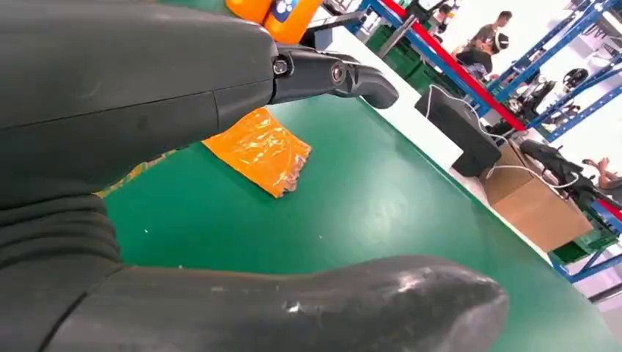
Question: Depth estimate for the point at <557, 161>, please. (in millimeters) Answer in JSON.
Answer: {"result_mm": 744}

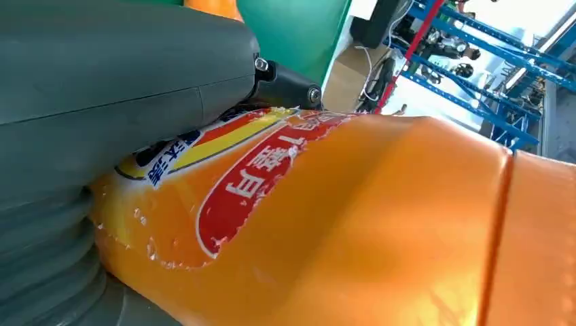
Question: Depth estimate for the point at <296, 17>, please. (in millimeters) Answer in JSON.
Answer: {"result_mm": 558}

